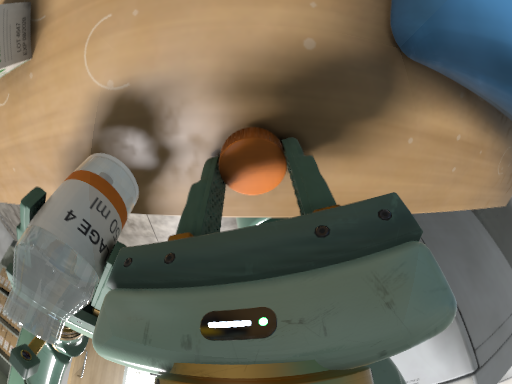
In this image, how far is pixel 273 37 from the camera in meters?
0.102

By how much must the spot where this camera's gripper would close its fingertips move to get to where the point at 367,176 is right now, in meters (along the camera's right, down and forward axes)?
(0.099, 0.010, 0.016)

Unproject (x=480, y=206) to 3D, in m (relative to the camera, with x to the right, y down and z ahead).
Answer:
(0.371, 0.024, 0.208)

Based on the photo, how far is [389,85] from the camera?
0.118 m

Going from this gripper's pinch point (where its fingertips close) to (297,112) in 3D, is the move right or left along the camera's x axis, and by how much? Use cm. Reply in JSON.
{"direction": "right", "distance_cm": 3.0}

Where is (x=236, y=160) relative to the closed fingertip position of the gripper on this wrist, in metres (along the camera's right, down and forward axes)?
(-0.010, 0.003, -0.017)

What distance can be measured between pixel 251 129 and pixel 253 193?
4.5cm

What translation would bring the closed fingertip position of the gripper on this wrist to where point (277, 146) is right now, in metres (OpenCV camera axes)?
(0.016, -0.005, -0.022)

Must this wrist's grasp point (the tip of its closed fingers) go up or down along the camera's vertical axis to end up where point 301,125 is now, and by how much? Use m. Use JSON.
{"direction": "up", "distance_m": 0.022}

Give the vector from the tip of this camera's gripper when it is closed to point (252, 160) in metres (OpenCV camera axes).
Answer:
(0.000, 0.003, -0.016)

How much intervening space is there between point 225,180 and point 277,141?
0.143ft

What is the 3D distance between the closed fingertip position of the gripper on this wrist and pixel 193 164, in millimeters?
46

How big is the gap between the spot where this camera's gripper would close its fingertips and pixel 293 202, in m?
0.057

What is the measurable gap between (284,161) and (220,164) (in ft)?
0.136

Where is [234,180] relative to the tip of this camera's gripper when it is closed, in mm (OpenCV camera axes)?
(-12, 16, -7)

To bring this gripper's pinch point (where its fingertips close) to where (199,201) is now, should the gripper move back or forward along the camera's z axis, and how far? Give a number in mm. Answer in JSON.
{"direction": "back", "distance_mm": 42}

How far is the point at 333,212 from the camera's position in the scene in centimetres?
6.3

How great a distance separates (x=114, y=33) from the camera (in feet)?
0.291

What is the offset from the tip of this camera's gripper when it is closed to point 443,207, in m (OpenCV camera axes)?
(0.247, 0.044, 0.049)

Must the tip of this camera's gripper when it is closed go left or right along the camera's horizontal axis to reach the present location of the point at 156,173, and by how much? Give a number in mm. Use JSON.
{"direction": "left", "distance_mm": 78}
